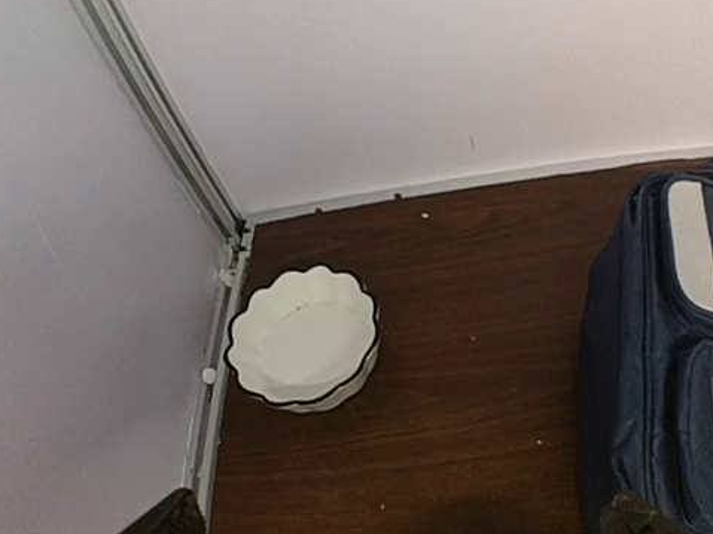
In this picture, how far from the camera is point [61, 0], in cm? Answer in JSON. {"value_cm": 35.9}
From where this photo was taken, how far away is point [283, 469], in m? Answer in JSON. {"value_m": 0.396}
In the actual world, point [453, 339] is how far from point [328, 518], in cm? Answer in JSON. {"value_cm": 18.5}
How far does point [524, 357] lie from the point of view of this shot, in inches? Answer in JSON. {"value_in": 15.7}
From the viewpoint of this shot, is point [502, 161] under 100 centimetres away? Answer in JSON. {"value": true}
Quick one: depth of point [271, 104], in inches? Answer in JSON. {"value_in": 19.9}
